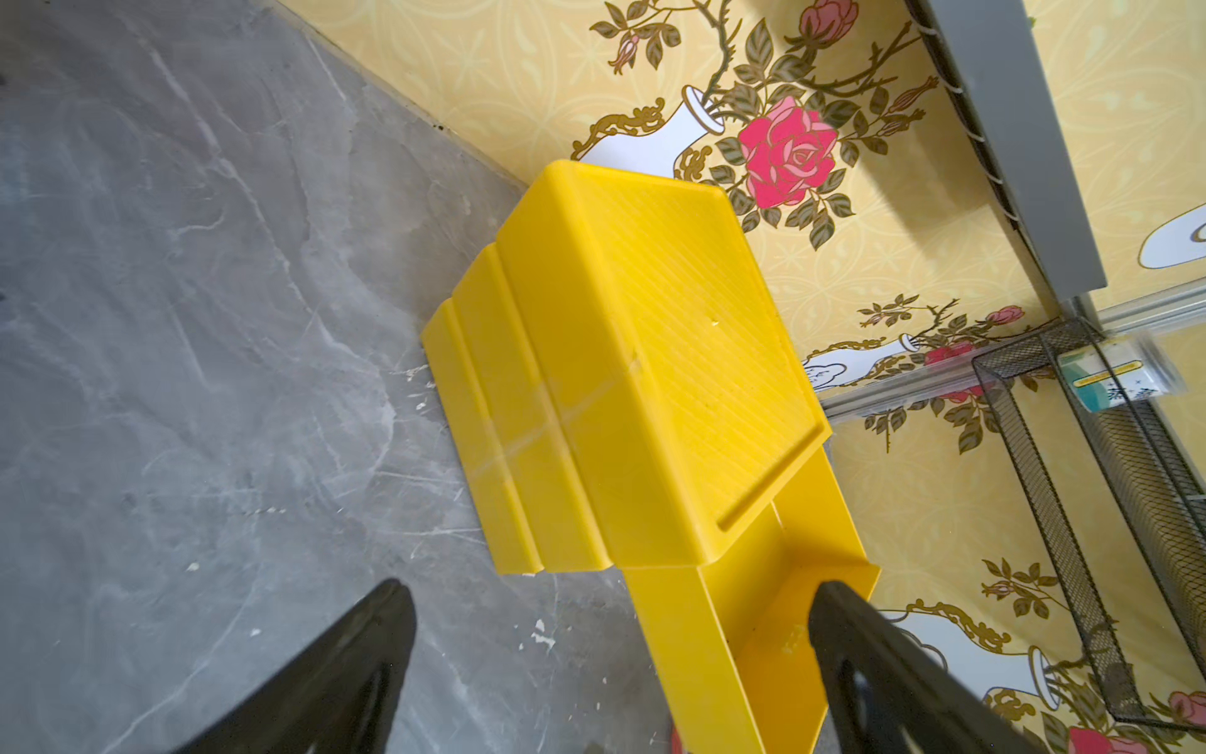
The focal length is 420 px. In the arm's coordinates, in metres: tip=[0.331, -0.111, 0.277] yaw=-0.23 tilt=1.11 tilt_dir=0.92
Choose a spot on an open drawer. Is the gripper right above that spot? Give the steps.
Open drawer: at (679, 653)
Going straight down, the gripper lands at: (348, 604)
Gap right in the image ~ 0.128 m
Gap up in the image ~ -0.021 m
Image right, in the arm's axes = (cos(yaw), sin(yaw)) = (cos(-0.23), sin(-0.23)) = (0.974, -0.228)
Image up, in the arm's axes = (-sin(yaw), cos(yaw)) = (0.228, 0.974)
Move = gap right * image right + gap up * image up = 0.128 * (0.974, -0.228) + (-0.021) * (0.228, 0.974) = (0.120, -0.050) m
Target = tip + move = (0.331, -0.111) + (0.120, -0.050) = (0.451, -0.161) m
Length of the move = sqrt(0.120**2 + (-0.050)**2) = 0.130 m
Lined up (within 0.02 m)? 0.130 >= 0.02, so no
